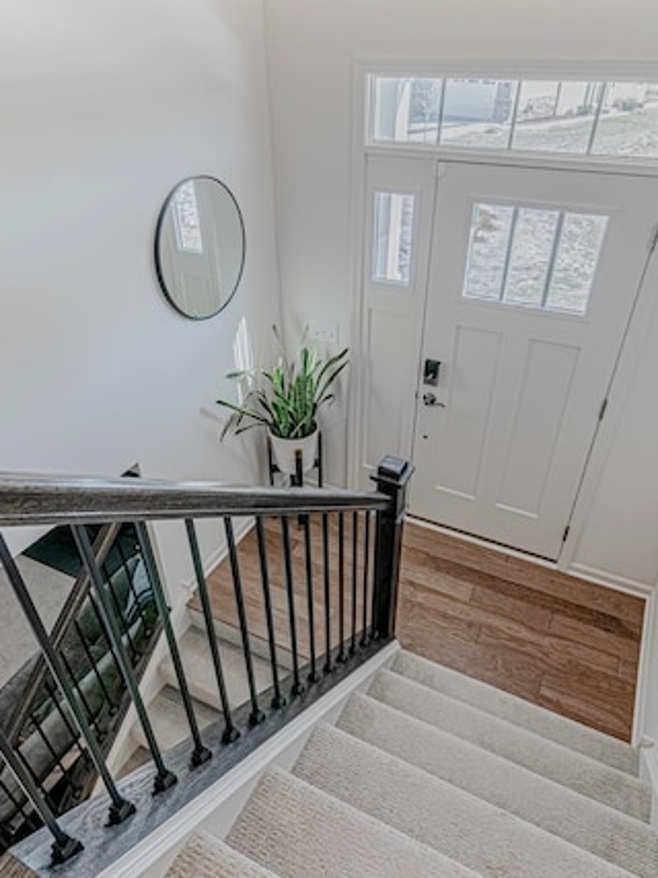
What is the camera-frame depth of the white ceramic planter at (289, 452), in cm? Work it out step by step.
Edges: (270, 452), (320, 452)
Actual size parallel to the image plane ≈ 28.8 cm
Apparent size = 320 - 270 = 50 px
Focal length ≈ 620 px
Depth = focal length * actual size / apparent size = 620 * 28.8 / 50 = 357.1 cm
